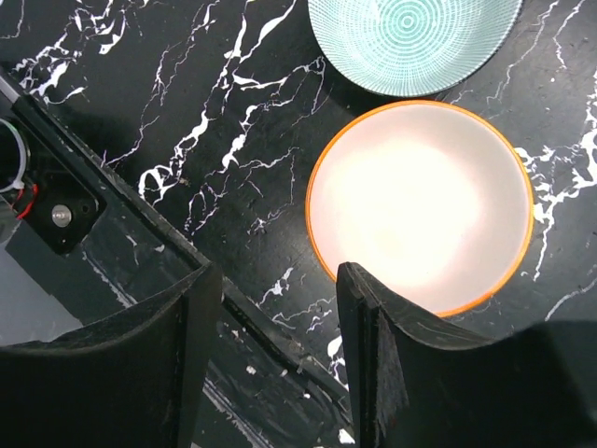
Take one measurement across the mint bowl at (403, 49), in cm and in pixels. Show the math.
Actual span: about 9.1 cm
Edges: (322, 48), (497, 48)
Span in the image = 497 - 322 = 175 px
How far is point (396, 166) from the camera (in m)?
0.194
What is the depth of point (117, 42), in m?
0.293
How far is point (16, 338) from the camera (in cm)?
35.5
